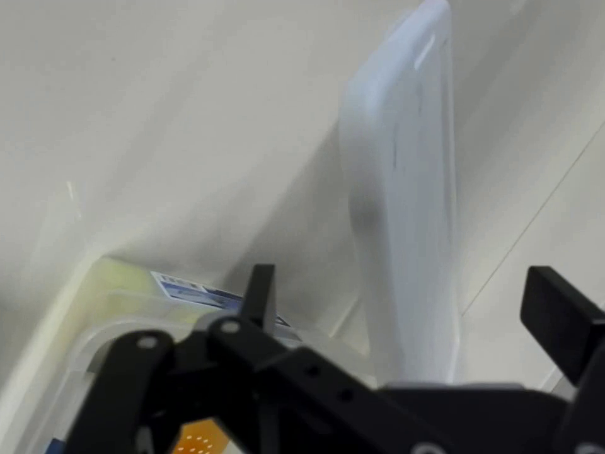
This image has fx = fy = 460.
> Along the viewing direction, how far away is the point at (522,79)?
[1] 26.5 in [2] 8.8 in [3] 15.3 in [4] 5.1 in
[3]
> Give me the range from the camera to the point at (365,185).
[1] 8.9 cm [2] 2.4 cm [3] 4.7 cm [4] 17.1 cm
[4]
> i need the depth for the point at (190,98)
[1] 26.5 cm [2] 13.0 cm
[1]
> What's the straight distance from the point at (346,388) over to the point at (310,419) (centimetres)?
0.9 cm
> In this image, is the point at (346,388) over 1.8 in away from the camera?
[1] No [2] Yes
[2]
